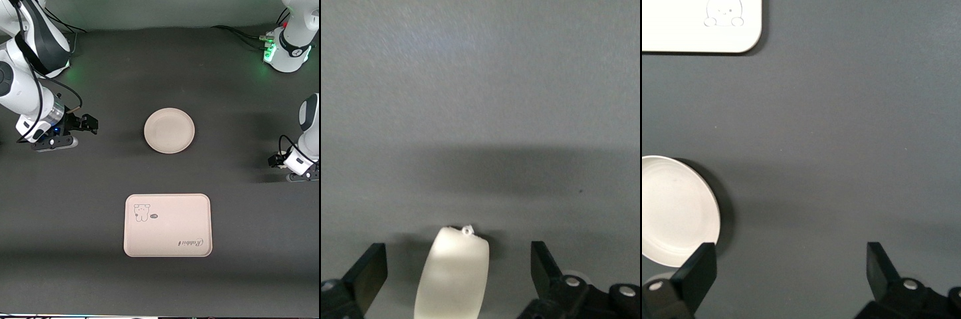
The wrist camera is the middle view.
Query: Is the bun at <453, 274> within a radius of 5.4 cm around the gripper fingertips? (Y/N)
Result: Y.
